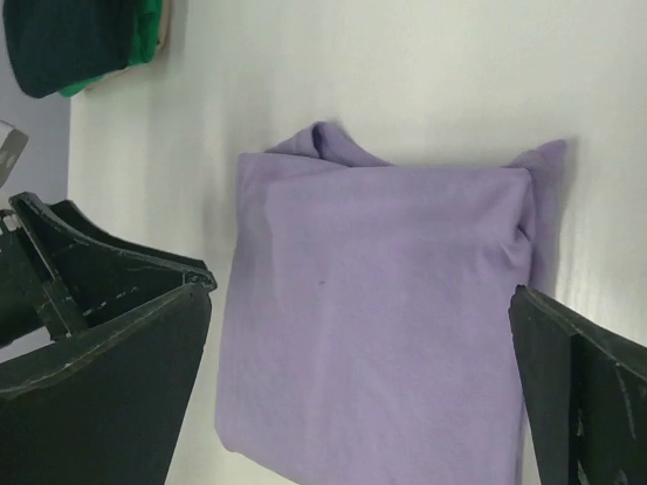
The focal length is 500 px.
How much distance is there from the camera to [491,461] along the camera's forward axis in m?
0.272

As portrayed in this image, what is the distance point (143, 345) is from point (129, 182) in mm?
518

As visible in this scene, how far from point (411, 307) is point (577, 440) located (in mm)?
219

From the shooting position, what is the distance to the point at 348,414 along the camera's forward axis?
34.8cm

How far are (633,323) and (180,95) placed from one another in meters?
0.450

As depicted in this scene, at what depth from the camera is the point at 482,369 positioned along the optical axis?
27.6cm

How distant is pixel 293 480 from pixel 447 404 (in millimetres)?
157

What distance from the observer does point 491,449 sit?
0.272 m

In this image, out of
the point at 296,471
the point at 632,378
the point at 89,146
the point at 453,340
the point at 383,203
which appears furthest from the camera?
the point at 89,146

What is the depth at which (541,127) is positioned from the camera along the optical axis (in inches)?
10.03

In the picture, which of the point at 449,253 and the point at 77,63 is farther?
the point at 77,63

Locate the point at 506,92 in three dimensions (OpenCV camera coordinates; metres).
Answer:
(0.102, -0.083, 0.269)

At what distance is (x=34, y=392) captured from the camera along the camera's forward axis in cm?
8.1

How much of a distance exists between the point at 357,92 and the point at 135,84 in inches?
13.50

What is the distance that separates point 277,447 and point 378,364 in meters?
0.123

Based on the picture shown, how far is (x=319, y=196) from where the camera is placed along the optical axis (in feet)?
1.175

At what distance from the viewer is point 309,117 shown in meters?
0.383

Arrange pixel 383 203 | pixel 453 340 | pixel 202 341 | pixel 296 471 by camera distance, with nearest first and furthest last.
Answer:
pixel 202 341 → pixel 453 340 → pixel 383 203 → pixel 296 471

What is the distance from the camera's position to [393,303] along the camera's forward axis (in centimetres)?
32.0

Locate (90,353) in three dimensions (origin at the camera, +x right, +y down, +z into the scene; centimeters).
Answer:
(-4.3, 2.1, 9.7)

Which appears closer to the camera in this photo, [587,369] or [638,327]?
[587,369]

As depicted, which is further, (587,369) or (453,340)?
(453,340)

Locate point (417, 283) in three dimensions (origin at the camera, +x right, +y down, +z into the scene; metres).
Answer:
(0.058, 0.025, 0.307)
